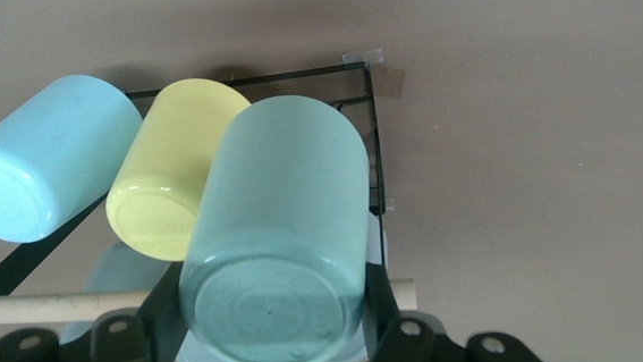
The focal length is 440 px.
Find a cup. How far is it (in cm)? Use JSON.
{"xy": [52, 157], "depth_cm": 22.0}
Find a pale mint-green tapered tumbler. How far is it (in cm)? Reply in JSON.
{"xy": [272, 281], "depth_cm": 12.2}
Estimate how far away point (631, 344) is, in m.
0.417
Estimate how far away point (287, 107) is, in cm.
18.0
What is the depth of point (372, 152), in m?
0.359
